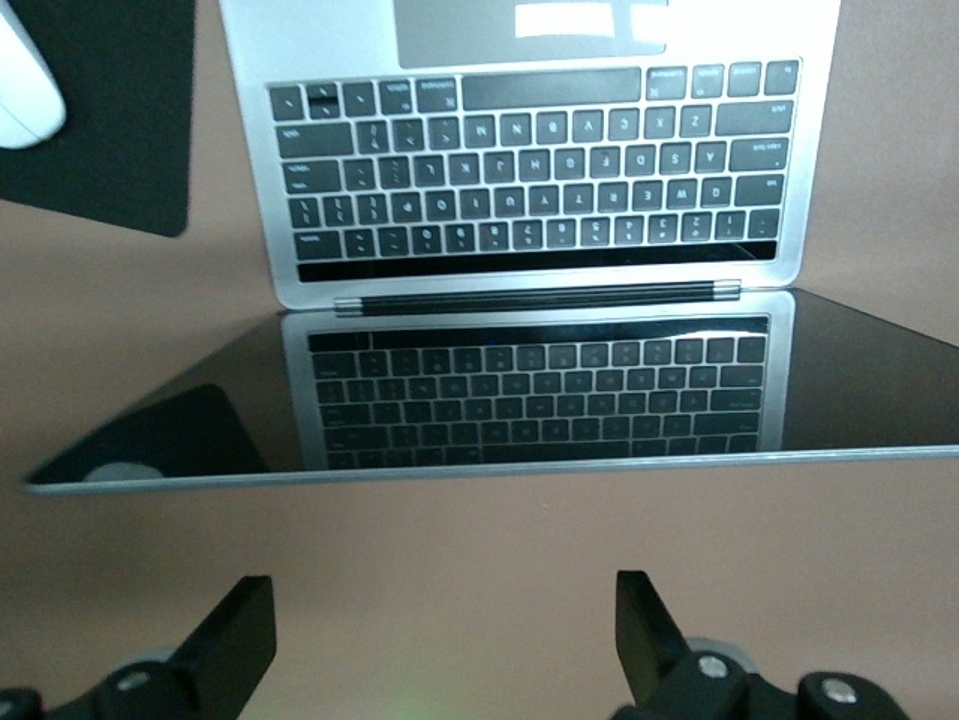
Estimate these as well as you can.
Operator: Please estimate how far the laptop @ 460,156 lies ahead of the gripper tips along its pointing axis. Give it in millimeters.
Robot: 158 millimeters
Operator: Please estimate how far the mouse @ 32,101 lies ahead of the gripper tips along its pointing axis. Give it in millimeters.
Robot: 140 millimeters
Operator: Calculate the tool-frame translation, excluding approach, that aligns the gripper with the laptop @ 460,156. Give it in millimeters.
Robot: left 2 millimeters / up 160 millimeters
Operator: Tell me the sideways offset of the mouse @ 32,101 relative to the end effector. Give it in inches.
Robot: left 8.5 inches
